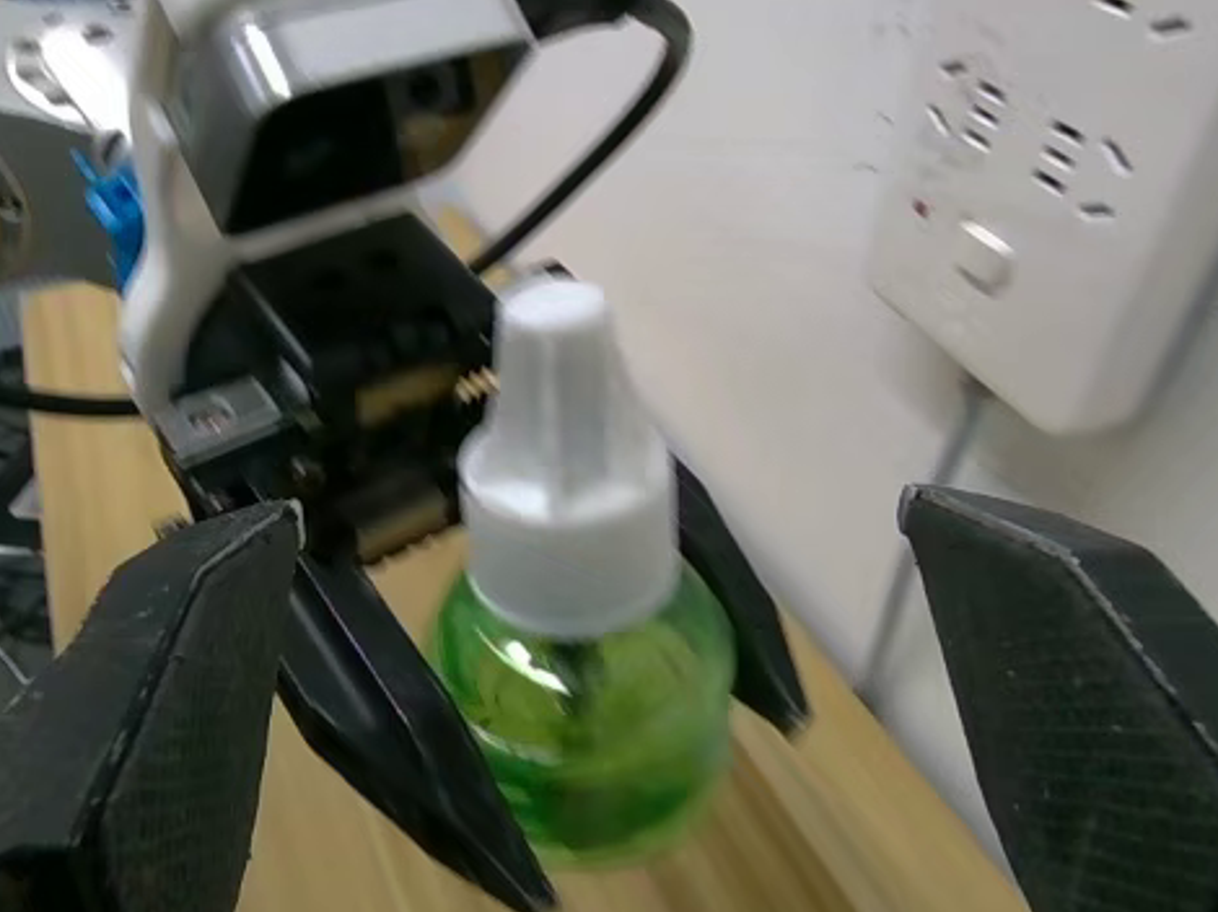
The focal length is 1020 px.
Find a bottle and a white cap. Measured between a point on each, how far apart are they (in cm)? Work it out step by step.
Bottle: pixel (581, 651), depth ≈ 13.1 cm
White cap: pixel (568, 483), depth ≈ 12.1 cm
Gap in the image plane ≈ 2.2 cm
Depth gap = 13.1 - 12.1 = 1.0 cm
Distance = √(gap in the image plane² + depth gap²) = √(2.2² + 1.0²) = 2.4 cm
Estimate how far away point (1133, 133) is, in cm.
20.8
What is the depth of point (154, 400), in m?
0.177
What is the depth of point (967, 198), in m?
0.253
